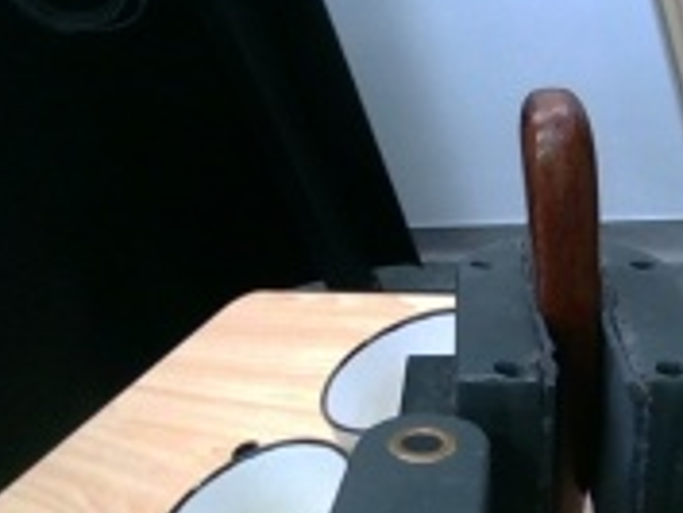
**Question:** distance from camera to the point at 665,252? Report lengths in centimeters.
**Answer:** 164 centimeters.

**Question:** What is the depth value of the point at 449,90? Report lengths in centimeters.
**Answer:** 180 centimeters.

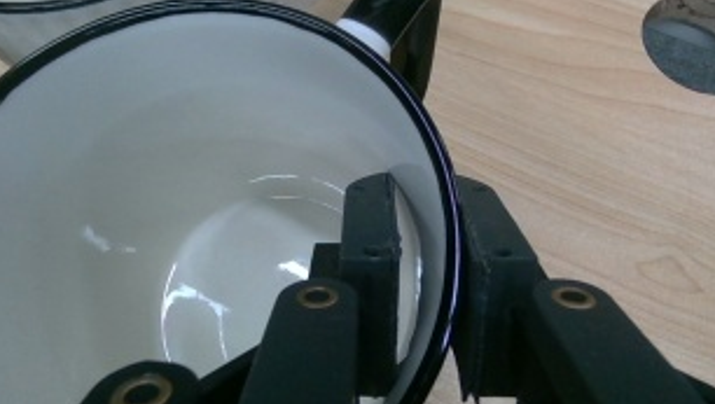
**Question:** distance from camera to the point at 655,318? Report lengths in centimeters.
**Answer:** 16 centimeters.

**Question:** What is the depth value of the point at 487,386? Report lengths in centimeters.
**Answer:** 7 centimeters.

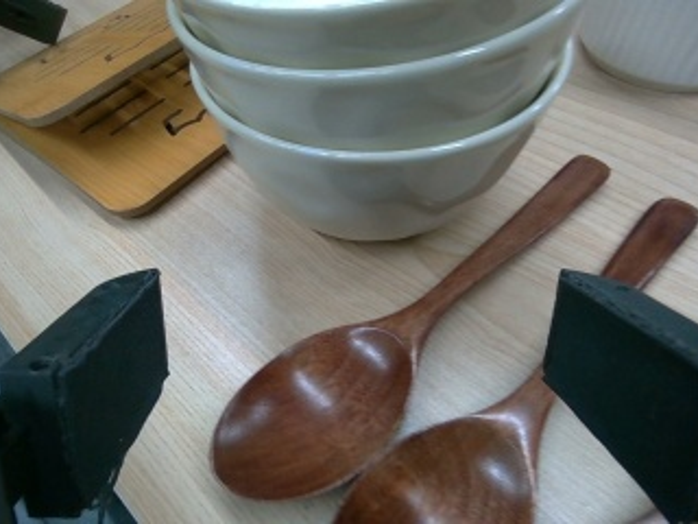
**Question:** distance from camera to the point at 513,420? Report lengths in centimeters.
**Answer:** 14 centimeters.

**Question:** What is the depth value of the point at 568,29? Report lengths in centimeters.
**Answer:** 12 centimeters.

